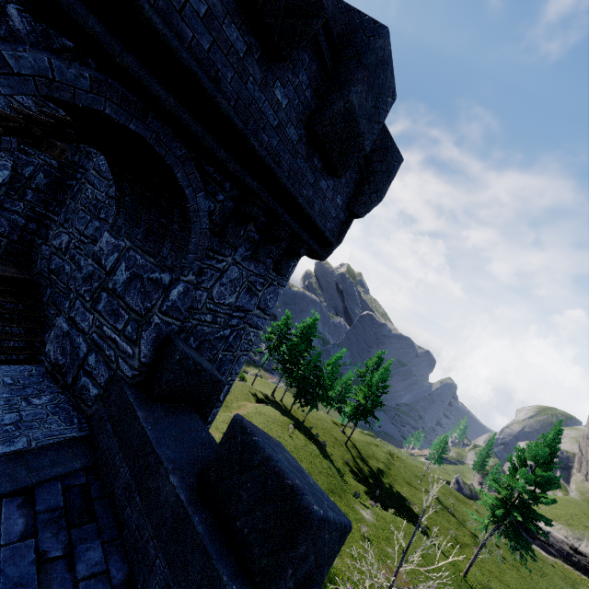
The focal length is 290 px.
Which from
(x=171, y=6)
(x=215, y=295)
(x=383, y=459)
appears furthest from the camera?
(x=383, y=459)

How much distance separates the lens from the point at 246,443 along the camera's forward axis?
308 centimetres

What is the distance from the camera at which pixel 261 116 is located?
3840 millimetres

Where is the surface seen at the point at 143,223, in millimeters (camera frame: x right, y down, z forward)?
(-2528, -1191, 4918)

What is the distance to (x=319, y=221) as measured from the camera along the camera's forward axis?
632 cm

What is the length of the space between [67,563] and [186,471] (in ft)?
4.30

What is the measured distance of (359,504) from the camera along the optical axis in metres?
25.7

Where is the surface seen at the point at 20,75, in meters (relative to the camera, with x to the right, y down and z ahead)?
(-2.14, -1.71, 2.30)

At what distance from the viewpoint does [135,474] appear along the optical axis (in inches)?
141

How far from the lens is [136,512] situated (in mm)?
3393

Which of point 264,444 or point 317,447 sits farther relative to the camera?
point 317,447

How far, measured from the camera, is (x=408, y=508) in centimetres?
3334

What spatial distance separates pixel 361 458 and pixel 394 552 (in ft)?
57.6

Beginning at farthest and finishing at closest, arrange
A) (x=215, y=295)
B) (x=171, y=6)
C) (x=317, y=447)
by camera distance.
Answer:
1. (x=317, y=447)
2. (x=215, y=295)
3. (x=171, y=6)

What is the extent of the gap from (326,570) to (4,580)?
120 inches

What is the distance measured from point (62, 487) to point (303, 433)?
3094cm

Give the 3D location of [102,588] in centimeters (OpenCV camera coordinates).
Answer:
(-190, 291, 292)

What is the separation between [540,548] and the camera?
44.0m

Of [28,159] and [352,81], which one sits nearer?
[352,81]

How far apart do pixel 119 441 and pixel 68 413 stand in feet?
4.56

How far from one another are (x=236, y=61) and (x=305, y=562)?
5.03 m

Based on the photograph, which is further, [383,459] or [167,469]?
[383,459]

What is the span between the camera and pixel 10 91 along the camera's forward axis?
2.29 m
